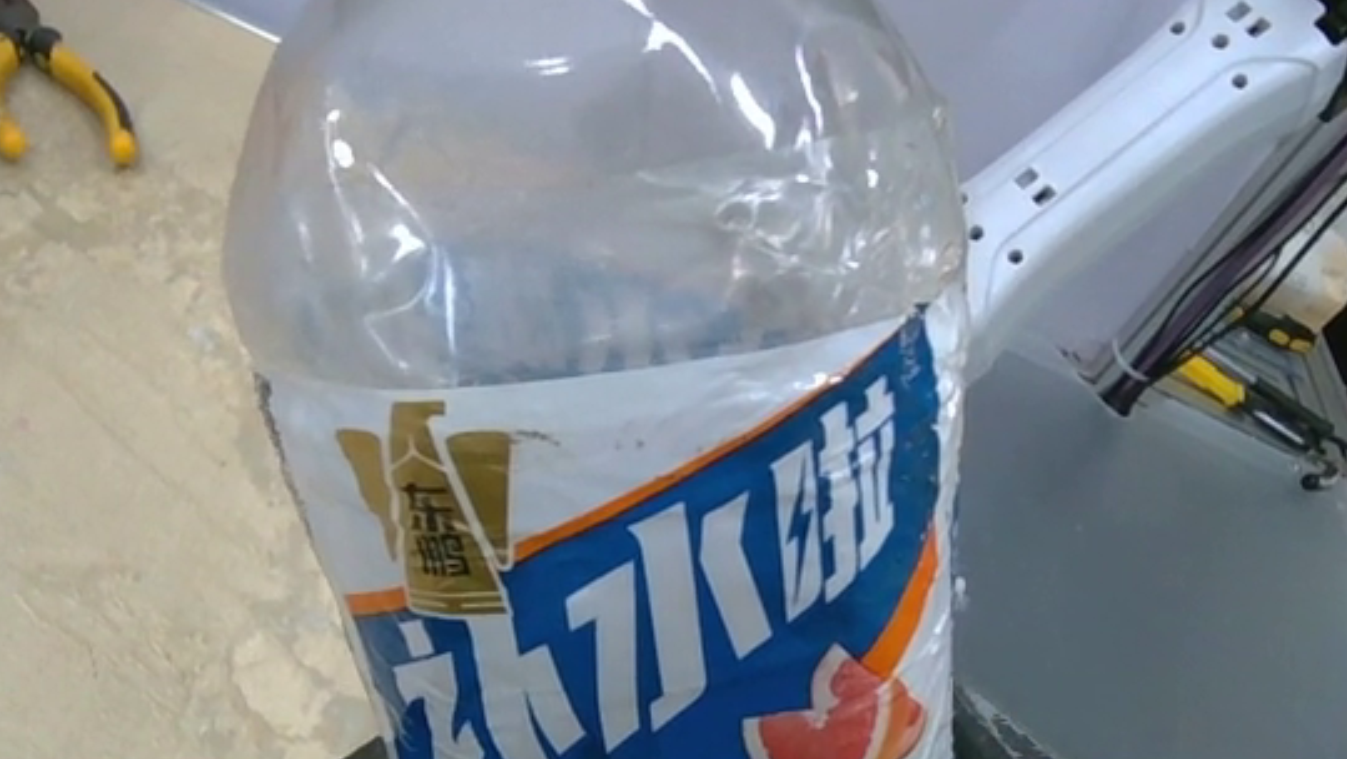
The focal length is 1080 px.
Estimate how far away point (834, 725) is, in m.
0.09
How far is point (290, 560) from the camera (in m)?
0.41
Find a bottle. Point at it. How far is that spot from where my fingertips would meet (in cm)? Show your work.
Where the fingertips would meet: pixel (719, 695), depth ≈ 14.8 cm
Bottle: pixel (592, 250), depth ≈ 7.7 cm
Ahead = object depth - fingertip depth = 7.7 - 14.8 = -7.1 cm
Right of the fingertips ≈ -0.6 cm
Down from the fingertips ≈ -4.3 cm
Distance = √(ahead² + right² + down²) = √((-7.1)² + (-0.6)² + (-4.3)²) = 8.3 cm
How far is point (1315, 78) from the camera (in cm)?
41.6
